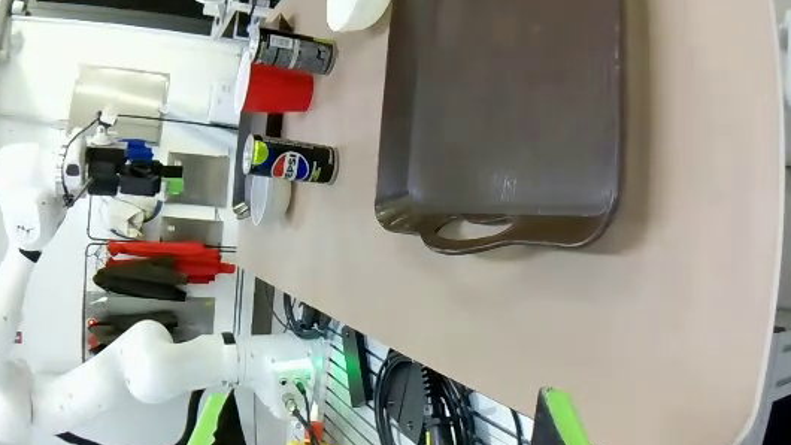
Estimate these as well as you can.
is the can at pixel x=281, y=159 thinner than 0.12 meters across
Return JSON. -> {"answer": true}
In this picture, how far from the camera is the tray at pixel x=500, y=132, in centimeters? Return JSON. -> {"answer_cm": 38.5}
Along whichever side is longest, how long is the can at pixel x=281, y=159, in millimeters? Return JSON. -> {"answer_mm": 122}
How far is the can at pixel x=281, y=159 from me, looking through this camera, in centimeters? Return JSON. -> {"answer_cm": 65.6}
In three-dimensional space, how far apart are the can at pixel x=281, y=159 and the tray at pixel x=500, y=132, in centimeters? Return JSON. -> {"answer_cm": 34.5}
